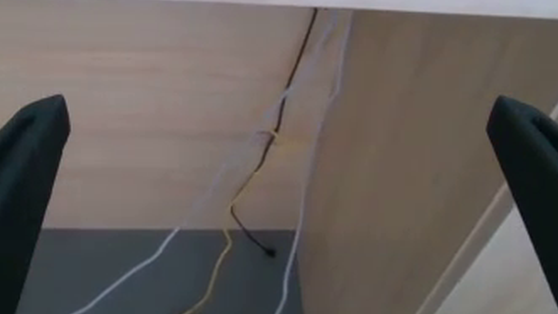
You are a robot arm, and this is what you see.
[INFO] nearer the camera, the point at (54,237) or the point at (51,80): The point at (51,80).
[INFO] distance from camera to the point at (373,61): 76.2cm.
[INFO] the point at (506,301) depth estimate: 59.4cm.
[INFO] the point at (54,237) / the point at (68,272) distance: 9.0cm.
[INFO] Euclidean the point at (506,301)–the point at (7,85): 79.6cm.
